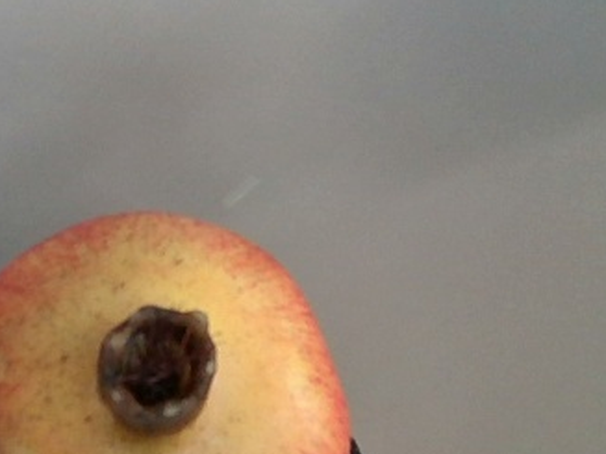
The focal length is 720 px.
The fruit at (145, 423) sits 10.5 cm from the camera.
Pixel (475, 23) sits 29.7 cm from the camera.
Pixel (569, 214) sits 33.8 cm from the camera.
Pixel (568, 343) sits 36.6 cm from the camera.
